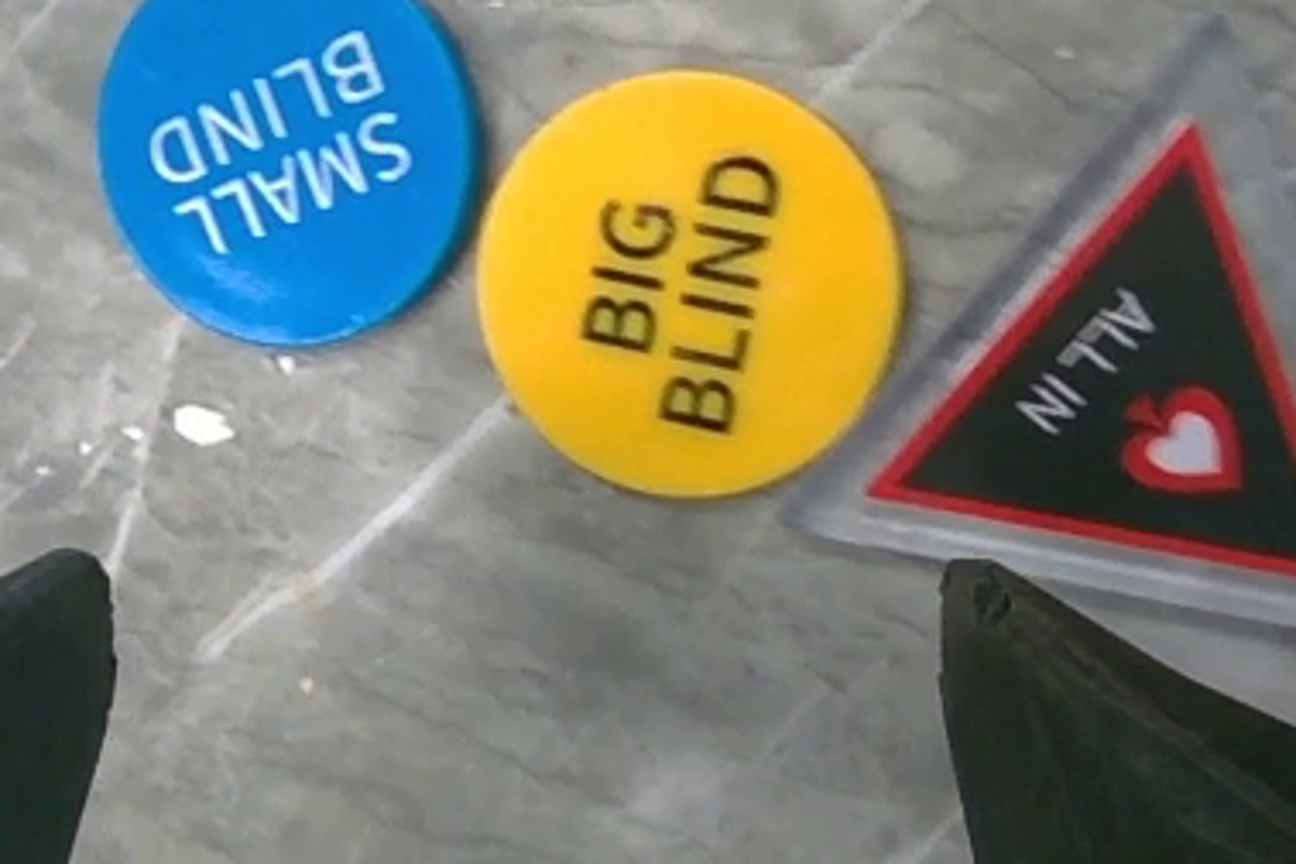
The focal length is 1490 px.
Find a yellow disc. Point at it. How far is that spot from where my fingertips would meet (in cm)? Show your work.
Where the fingertips would meet: pixel (518, 588), depth ~ 14.9 cm
Yellow disc: pixel (684, 245), depth ~ 17.3 cm
Forward = object depth - fingertip depth = 17.3 - 14.9 = 2.4 cm
Right of the fingertips ~ 1.8 cm
Down from the fingertips ~ -3.7 cm
Total distance = sqrt(forward**2 + right**2 + down**2) = sqrt(2.4**2 + 1.8**2 + (-3.7)**2) = 4.8 cm
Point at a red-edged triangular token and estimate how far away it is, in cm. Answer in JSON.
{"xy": [1109, 444], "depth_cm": 16.2}
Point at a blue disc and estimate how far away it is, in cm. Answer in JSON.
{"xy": [289, 108], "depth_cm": 18.1}
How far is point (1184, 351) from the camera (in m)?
0.158
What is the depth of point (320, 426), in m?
0.194
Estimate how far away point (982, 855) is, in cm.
13.3
